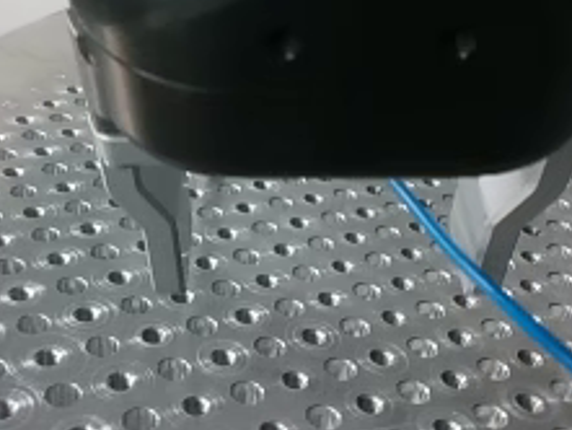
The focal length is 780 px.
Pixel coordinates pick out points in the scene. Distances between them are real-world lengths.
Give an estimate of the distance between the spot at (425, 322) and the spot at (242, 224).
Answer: 72 mm
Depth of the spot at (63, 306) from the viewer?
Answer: 216 mm
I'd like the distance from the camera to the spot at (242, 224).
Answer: 270 mm
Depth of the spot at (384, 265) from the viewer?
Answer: 265 mm
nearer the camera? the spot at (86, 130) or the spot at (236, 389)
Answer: the spot at (236, 389)
